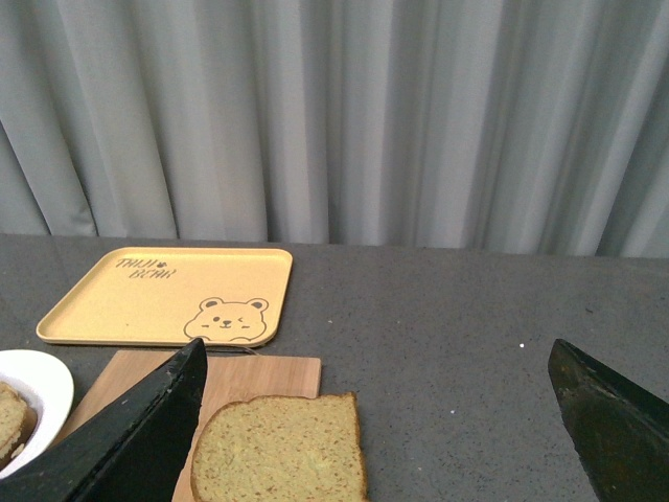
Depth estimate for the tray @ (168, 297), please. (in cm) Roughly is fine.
59 centimetres
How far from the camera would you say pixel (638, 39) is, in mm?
549 millimetres
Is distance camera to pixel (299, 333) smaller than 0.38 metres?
No
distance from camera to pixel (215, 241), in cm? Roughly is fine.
73 centimetres
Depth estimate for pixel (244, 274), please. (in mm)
633 millimetres
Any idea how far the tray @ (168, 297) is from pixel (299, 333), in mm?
203 millimetres
